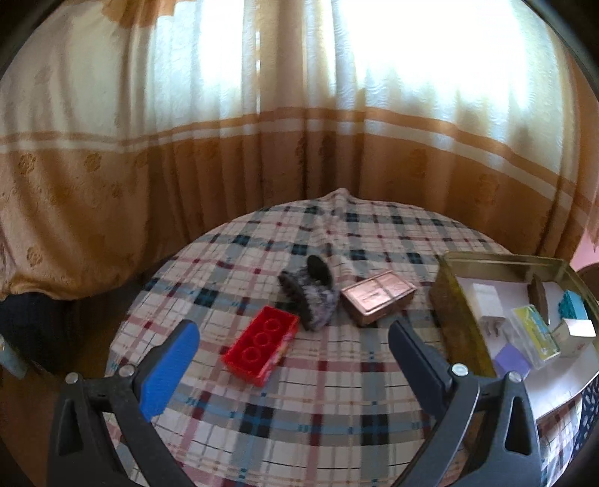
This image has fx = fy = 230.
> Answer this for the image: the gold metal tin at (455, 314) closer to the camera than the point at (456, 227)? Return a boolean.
True
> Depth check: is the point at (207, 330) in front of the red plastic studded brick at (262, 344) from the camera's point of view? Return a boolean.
False
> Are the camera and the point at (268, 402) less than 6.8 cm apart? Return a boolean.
False
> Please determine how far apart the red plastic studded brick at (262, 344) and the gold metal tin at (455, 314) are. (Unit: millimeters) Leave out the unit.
163
